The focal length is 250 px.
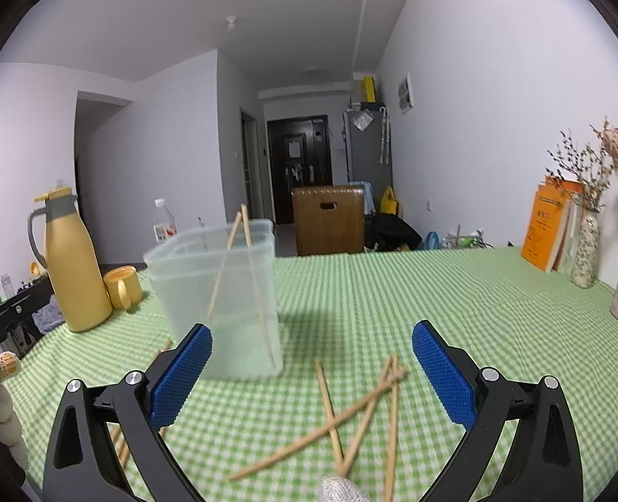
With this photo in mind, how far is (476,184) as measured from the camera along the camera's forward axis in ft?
3.54

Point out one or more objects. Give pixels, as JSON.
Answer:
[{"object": "clear plastic container", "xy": [221, 292]}]

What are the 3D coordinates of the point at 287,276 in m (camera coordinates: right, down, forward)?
(-0.052, 0.063, 0.610)

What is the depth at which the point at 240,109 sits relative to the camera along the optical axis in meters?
3.15

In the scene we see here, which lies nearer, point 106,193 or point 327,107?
point 106,193

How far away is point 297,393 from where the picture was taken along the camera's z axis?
266 mm

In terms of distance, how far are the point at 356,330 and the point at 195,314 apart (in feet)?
0.80

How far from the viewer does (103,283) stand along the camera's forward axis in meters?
0.44

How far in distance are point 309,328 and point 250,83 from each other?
172.89 inches

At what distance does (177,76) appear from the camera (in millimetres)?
2264

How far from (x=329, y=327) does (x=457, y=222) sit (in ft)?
4.42

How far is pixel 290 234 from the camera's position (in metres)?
4.29

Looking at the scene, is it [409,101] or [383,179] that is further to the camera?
[383,179]

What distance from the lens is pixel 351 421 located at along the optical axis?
21.8cm

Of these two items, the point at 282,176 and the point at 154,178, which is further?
the point at 282,176

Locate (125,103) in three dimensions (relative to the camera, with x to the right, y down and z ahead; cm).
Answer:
(-258.7, -207.8, 231.4)

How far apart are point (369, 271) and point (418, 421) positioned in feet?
1.36

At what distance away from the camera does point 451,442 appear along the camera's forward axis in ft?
0.53
